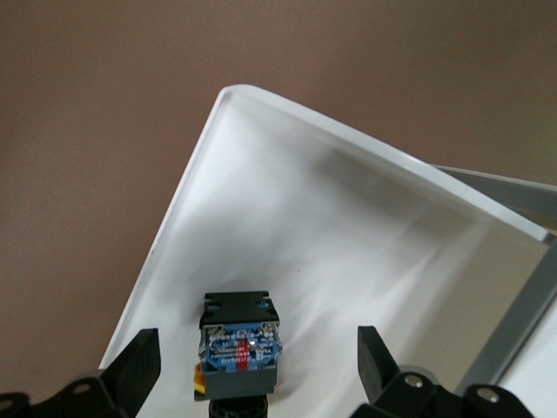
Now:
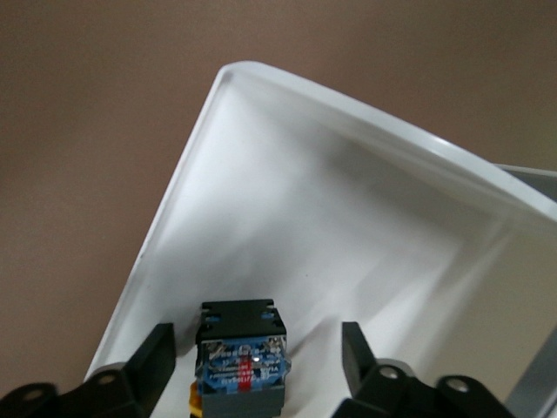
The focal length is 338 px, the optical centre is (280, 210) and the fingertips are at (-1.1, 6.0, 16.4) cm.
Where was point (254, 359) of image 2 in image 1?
[250, 342]
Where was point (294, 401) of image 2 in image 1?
[288, 382]
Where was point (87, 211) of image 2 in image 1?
[100, 210]
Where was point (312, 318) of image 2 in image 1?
[306, 307]
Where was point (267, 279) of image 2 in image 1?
[264, 273]
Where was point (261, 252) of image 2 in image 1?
[259, 250]
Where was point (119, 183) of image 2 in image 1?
[130, 184]
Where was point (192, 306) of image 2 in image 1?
[197, 297]
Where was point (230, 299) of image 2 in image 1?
[230, 290]
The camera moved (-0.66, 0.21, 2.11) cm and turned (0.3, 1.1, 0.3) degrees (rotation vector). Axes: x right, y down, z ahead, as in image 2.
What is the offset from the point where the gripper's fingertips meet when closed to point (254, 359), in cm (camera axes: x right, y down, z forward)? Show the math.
Same point in image 1: (250, 342)
Lens distortion: small
Without the rotation = (250, 342) rotated by (-0.3, -1.1, -0.3) degrees = (244, 344)
Parallax in y = 344 - 359 = -15 px
Pixels from centre = 344 - 210 = 134 px
Depth = (focal length * move down - pixels from centre * move ahead) / parallax = (338 * 0.21 - 134 * 2.11) / (-15) = (70.98 - 282.74) / (-15) = -211.76 / (-15) = 14.1 cm
Right of the camera = (x - centre x) * depth / focal length = (254 - 280) * 14.1 / 338 = -1.1 cm
Down from the camera = (y - centre y) * depth / focal length = (359 - 210) * 14.1 / 338 = 6.2 cm
Offset = (right, down, depth) - fingertips = (-1.1, 6.2, 14.1) - (-1.1, 6.0, 16.4) = (0.0, 0.2, -2.3) cm
Between the fingers? yes
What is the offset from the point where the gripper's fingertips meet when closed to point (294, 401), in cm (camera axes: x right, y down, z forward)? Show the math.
Same point in image 1: (288, 382)
Lens distortion: small
Without the rotation = (288, 382) rotated by (-0.3, -1.1, -0.3) degrees = (282, 384)
Parallax in y = 384 - 401 = -17 px
Pixels from centre = 384 - 210 = 174 px
Depth = (focal length * move down - pixels from centre * move ahead) / parallax = (338 * 0.21 - 174 * 2.11) / (-17) = (70.98 - 367.14) / (-17) = -296.16 / (-17) = 17.4 cm
Right of the camera ~ 0.7 cm
Down from the camera ~ 10.0 cm
Offset = (right, down, depth) - fingertips = (0.7, 10.0, 17.4) - (-1.1, 6.0, 16.4) = (1.8, 4.0, 1.0) cm
Between the fingers? no
